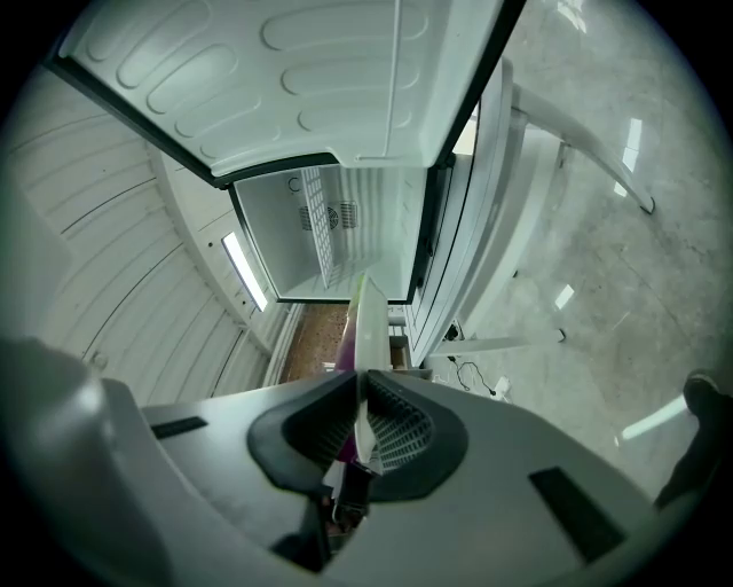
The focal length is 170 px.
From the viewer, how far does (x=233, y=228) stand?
2.094 metres

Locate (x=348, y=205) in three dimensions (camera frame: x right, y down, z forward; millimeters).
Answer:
(-55, -284, 549)

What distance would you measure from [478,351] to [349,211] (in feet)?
2.274

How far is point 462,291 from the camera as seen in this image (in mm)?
342

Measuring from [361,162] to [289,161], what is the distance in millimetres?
130

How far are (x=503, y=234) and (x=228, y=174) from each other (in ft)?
2.124

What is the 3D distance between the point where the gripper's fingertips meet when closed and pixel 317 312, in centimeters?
395.4

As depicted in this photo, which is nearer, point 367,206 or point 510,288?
point 367,206

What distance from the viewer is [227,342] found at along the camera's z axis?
2013 mm

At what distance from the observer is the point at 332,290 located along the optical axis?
56.8cm

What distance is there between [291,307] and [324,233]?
335.4 centimetres

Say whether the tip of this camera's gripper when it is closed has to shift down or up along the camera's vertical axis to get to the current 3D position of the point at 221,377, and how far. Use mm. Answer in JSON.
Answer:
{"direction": "down", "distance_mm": 1125}

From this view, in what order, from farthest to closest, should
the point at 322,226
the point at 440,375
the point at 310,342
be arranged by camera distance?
the point at 310,342 → the point at 440,375 → the point at 322,226

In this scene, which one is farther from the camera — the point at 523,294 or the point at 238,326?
the point at 238,326

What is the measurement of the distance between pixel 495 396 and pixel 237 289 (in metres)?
3.233

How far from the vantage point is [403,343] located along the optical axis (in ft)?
9.801

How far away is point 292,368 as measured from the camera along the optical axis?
114.60 inches

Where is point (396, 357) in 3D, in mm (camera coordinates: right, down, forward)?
(566, 1193, 2941)

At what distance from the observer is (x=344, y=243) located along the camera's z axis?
0.645 meters

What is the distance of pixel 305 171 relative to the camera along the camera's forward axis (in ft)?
1.110

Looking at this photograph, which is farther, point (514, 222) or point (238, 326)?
point (238, 326)

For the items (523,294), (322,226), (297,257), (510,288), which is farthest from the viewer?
(510,288)

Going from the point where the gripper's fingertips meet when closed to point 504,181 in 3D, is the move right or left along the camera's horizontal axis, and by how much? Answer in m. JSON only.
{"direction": "right", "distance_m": 0.219}

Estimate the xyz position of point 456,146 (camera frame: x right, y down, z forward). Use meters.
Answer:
(0.169, -0.266, 0.244)

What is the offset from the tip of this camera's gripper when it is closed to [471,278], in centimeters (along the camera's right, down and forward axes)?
(22.5, -7.8, 21.6)

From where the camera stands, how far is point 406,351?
2.993m

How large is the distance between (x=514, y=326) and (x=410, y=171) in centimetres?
116.0
